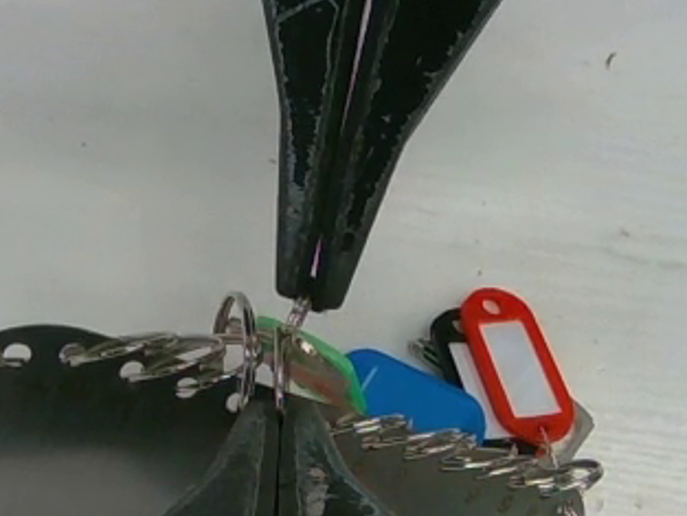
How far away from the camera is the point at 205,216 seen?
0.261 m

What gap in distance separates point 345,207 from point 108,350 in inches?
1.67

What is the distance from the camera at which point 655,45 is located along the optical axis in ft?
0.950

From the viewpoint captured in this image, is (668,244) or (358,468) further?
(668,244)

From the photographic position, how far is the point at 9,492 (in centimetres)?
13.2

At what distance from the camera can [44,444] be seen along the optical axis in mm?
132

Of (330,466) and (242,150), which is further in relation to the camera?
(242,150)

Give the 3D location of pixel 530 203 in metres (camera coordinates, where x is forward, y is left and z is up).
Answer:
(0.263, -0.056, 0.016)

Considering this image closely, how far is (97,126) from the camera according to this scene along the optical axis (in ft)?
0.901

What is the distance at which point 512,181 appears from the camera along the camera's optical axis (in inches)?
10.50

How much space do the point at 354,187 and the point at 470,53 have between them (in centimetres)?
17.5

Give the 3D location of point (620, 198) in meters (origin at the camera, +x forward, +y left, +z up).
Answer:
(0.264, -0.083, 0.018)

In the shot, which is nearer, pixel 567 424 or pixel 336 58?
pixel 336 58

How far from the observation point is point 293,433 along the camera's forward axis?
12.2 cm

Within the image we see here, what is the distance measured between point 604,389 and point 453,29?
0.156 meters

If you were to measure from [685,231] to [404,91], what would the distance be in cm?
17.2

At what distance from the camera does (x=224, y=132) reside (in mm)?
274

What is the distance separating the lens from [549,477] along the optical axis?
0.610ft

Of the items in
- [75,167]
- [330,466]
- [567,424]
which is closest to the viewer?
[330,466]

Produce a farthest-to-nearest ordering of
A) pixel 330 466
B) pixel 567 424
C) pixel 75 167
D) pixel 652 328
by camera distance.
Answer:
pixel 75 167 > pixel 652 328 > pixel 567 424 > pixel 330 466

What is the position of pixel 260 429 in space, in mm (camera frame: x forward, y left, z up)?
(124, 12, -25)

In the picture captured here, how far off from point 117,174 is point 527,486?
0.157 m

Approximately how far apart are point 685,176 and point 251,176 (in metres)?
0.133
